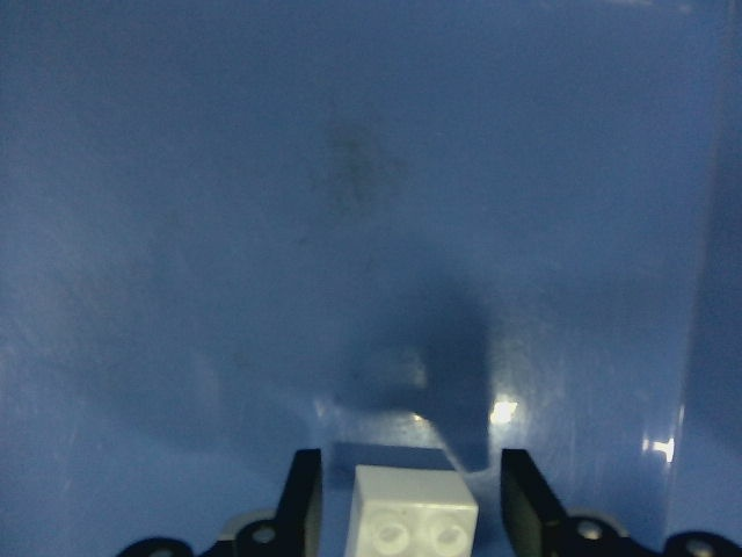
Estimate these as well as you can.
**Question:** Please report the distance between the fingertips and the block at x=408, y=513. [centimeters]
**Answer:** 1.4 centimeters

